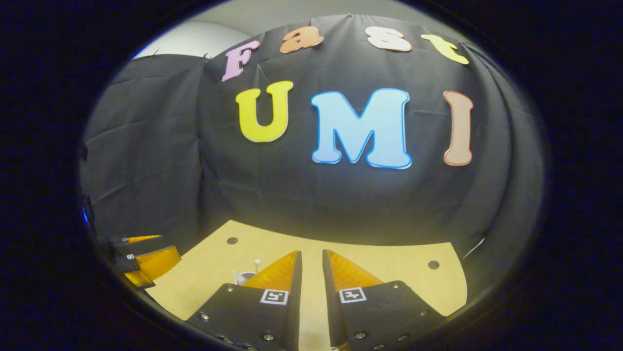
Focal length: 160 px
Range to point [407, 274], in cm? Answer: 37.1 cm
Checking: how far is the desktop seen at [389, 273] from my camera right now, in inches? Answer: 15.7 in
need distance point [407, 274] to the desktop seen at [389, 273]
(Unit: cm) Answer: 7.1 cm
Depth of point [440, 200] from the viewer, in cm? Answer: 43.7 cm
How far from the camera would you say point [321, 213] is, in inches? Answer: 24.9 in
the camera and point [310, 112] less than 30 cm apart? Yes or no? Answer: No
